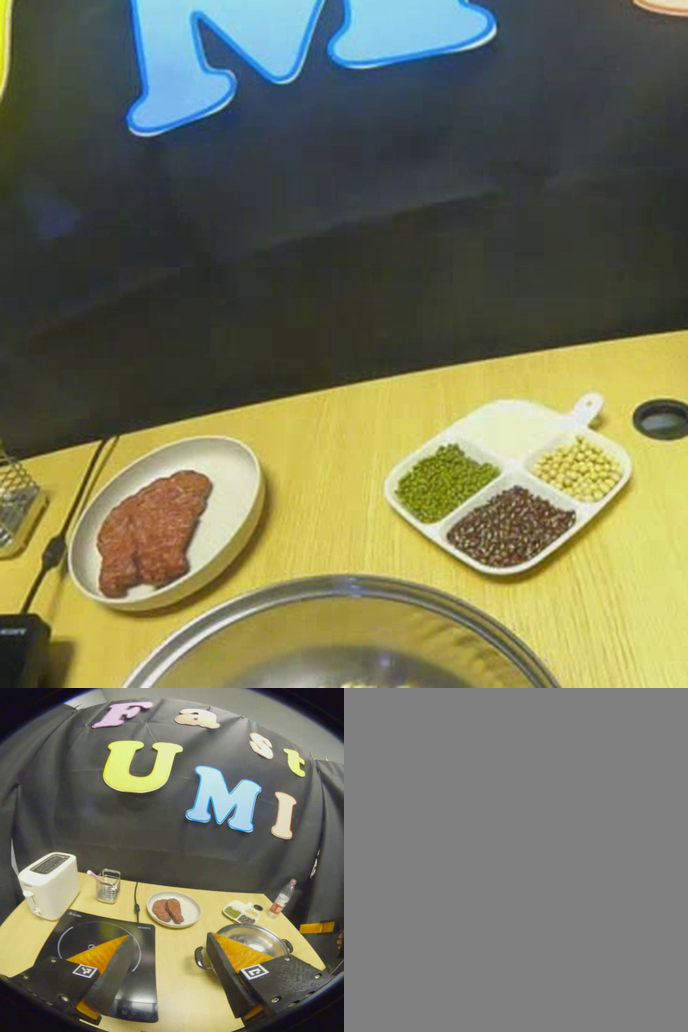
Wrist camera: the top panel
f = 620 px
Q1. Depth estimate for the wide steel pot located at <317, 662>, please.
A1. 32.2 centimetres.

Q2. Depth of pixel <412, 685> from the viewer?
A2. Estimated at 29.8 centimetres.

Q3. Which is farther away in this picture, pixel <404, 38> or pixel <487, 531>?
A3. That's pixel <404, 38>.

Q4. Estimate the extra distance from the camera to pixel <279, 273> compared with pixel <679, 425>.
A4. The gap is 19.3 centimetres.

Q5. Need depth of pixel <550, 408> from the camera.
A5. That's 52.5 centimetres.

